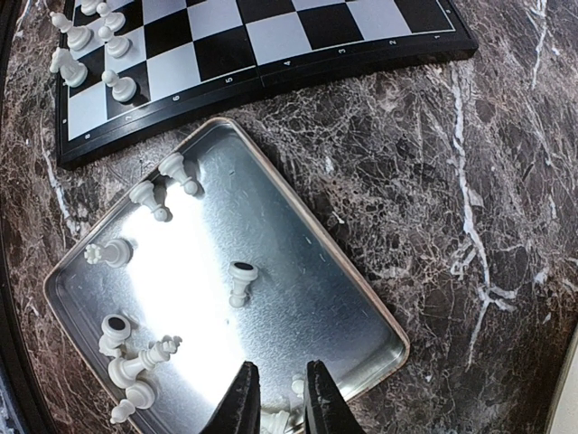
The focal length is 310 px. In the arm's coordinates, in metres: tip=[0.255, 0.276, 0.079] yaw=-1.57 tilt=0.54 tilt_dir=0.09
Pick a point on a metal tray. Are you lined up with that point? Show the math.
Metal tray: pixel (312, 309)
Going straight down, the gripper lands at: (289, 325)
Offset right in the picture ≈ 0.012 m
Offset up in the picture ≈ 0.009 m
Picture right, in the arm's axes = (cos(yaw), sin(yaw)) = (cos(-1.57), sin(-1.57)) = (0.001, -1.000)
Picture up, in the arm's axes = (-sin(yaw), cos(yaw)) = (1.000, 0.001)
Move = offset right · picture right + offset up · picture up = 0.012 · (0.001, -1.000) + 0.009 · (1.000, 0.001) = (0.009, -0.012) m
Target = tip + move = (0.255, 0.276) + (0.009, -0.012) = (0.264, 0.264) m
Length of the move = √(0.009² + (-0.012)²) = 0.015 m
Lined up (within 0.02 m)? 0.015 < 0.02, so yes
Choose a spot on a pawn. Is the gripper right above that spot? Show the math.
Pawn: pixel (123, 86)
Going straight down, the gripper lands at: (289, 325)
Offset right in the picture ≈ -0.095 m
Offset up in the picture ≈ 0.134 m
Picture right, in the arm's axes = (cos(yaw), sin(yaw)) = (cos(-1.57), sin(-1.57)) = (0.001, -1.000)
Picture up, in the arm's axes = (-sin(yaw), cos(yaw)) = (1.000, 0.001)
Move = offset right · picture right + offset up · picture up = -0.095 · (0.001, -1.000) + 0.134 · (1.000, 0.001) = (0.134, 0.095) m
Target = tip + move = (0.255, 0.276) + (0.134, 0.095) = (0.389, 0.371) m
Length of the move = √(0.134² + 0.095²) = 0.164 m
Lined up (within 0.02 m)? 0.164 ≥ 0.02, so no
